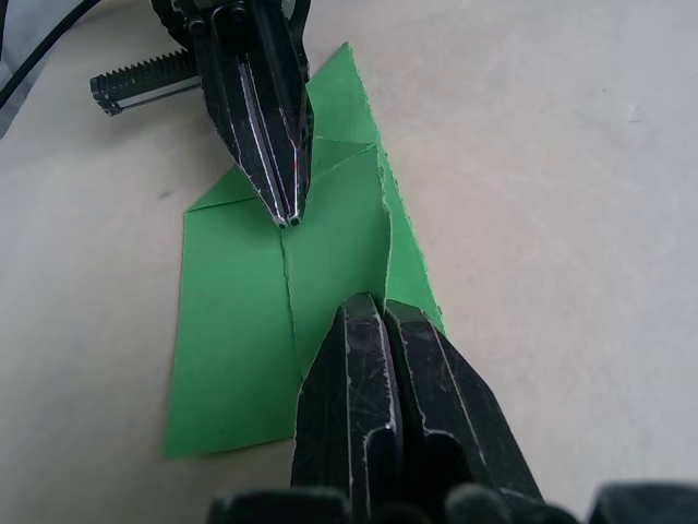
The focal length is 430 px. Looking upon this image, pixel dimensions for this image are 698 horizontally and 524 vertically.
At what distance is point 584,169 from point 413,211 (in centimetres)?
5.5

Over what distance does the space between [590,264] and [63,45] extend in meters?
0.303

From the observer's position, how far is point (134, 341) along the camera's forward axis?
0.130 m

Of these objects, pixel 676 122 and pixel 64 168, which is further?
pixel 64 168

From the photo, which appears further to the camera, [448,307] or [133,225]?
[133,225]

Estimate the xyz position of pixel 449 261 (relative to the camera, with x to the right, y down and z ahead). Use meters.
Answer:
(0.029, 0.001, 0.122)

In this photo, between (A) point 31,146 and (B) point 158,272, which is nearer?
(B) point 158,272

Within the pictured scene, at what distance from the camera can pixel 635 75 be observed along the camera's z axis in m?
0.148

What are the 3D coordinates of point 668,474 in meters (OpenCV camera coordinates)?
(0.066, 0.045, 0.087)

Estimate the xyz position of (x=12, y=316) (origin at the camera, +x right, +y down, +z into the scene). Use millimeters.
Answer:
(-118, 20, 148)

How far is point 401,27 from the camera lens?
190mm

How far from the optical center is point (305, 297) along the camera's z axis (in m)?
0.121

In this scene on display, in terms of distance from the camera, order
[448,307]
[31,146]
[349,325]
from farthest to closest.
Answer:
[31,146] → [448,307] → [349,325]

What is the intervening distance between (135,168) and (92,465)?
0.112m

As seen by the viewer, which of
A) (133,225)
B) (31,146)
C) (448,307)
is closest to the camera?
(448,307)

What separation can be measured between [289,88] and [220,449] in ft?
0.337

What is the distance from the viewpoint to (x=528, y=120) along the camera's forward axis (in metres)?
0.147

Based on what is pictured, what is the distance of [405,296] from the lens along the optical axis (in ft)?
0.380

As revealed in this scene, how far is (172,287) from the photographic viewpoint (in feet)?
0.449

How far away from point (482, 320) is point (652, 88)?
0.347 feet

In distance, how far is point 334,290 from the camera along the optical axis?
0.388 ft

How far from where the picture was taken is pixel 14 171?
0.635 feet

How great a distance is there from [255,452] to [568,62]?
0.169 meters
